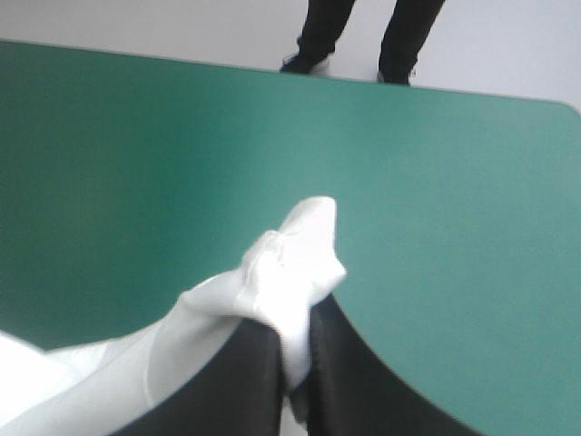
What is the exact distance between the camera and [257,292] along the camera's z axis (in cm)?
10.5

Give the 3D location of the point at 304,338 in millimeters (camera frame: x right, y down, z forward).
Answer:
(3, 31, 99)

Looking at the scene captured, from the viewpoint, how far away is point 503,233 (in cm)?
51.3

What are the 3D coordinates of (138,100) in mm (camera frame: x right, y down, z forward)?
(-207, -133, 618)

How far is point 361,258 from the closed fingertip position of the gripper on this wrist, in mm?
388

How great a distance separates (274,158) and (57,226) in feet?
0.88

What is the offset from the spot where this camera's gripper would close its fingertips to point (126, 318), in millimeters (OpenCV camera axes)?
(-171, 94, 347)

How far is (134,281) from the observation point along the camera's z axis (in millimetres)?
490

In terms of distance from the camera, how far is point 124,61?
2.150 feet

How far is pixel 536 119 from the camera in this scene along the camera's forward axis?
0.59 m

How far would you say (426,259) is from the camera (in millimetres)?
499

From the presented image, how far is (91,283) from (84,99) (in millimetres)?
271

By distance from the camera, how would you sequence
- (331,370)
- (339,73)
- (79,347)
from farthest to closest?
(339,73), (79,347), (331,370)

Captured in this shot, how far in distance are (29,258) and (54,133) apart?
17.6cm

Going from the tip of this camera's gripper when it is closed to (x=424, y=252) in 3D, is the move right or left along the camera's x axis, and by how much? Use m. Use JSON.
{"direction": "right", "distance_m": 0.149}

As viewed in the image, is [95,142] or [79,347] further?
[95,142]

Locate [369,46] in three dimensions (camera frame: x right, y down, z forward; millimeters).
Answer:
(298, -563, 1688)

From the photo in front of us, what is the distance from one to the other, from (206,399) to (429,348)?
431 mm

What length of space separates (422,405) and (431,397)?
0.41 metres

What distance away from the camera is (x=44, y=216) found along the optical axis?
0.53 metres

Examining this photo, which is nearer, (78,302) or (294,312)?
(294,312)

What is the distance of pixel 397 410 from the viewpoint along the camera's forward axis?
2.58 inches

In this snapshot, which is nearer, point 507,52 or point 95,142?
point 95,142

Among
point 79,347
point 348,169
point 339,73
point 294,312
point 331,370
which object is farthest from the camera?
point 339,73

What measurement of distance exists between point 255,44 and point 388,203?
1.40 meters

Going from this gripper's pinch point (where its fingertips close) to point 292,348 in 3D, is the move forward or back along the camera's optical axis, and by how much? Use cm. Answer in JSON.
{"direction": "back", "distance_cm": 2.4}

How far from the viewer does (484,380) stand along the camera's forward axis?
0.44 m
